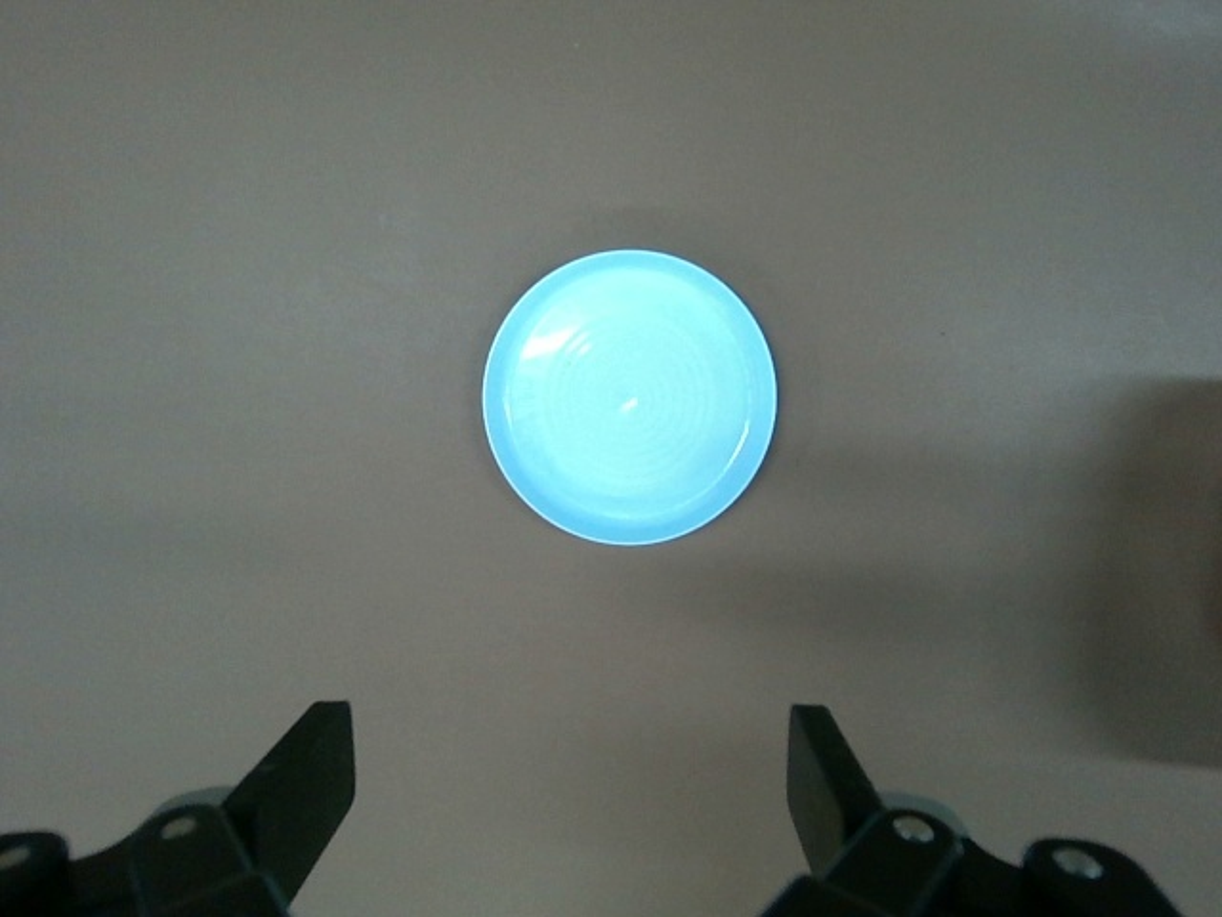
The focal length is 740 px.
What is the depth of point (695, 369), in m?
0.475
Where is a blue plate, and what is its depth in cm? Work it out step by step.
Pixel: (631, 377)
Edges: (484, 397), (776, 397)
Size in the image = 776 - 484 = 292 px
True size ≈ 18.5 cm
Depth = focal length * true size / size in the image = 740 * 18.5 / 292 = 46.9 cm
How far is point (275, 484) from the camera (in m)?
0.503
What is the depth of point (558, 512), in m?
0.484
